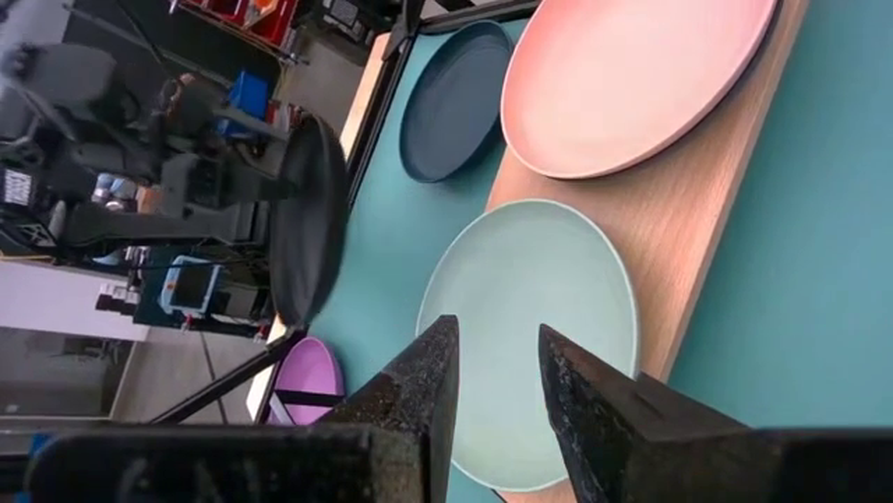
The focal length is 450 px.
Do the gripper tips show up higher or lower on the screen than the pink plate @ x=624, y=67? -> lower
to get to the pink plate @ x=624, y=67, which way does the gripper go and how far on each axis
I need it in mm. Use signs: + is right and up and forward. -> (+121, +68, +268)
